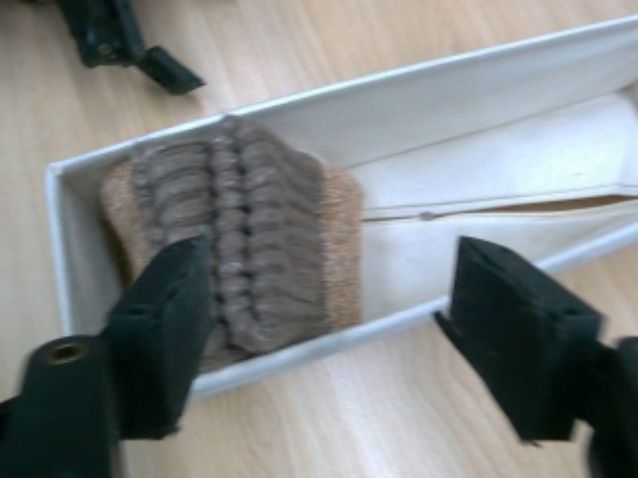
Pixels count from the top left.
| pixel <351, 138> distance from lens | 247 mm |
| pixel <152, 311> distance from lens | 69 mm |
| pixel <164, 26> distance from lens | 308 mm |
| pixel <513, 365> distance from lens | 79 mm |
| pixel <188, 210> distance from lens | 157 mm |
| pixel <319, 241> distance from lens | 205 mm |
